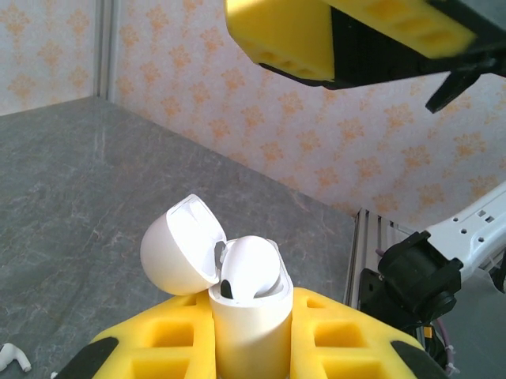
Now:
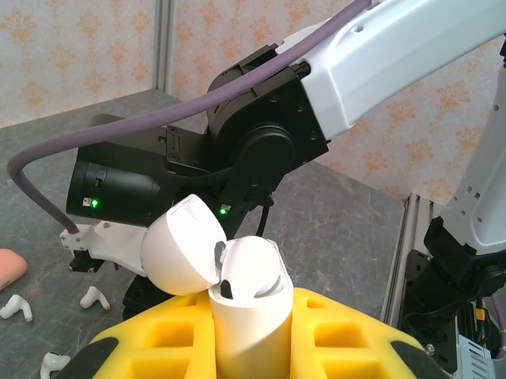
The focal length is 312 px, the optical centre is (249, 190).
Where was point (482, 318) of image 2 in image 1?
[430, 336]
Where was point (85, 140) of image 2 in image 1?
moved
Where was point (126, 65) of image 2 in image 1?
[61, 68]
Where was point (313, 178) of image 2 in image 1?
[266, 195]
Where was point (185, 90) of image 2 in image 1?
[130, 98]
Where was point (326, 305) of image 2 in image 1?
on the gripper
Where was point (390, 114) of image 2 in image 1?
[341, 131]
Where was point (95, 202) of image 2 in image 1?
moved
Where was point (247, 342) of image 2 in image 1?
moved
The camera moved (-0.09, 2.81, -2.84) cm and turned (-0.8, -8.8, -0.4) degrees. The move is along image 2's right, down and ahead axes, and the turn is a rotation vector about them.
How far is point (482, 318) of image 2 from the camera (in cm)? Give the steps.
Same point in image 1: (430, 336)
Lens distortion: small
With the camera's turn undone = (430, 336) rotated by (0.8, 8.8, 0.4) degrees = (498, 348)
Disparity in y = 348 - 318 = 30 px
Pixels from centre = 348 - 190 = 158 px
Depth = (focal length * move down - pixels from centre * move ahead) / disparity = (312 * 2.81 - 158 * (-2.84)) / 30 = (876.72 - (-448.72)) / 30 = 1325.44 / 30 = 44.2 cm
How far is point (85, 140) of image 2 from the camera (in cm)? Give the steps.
Same point in image 1: it moved, so can't triangulate
Depth ~ 14.5 cm
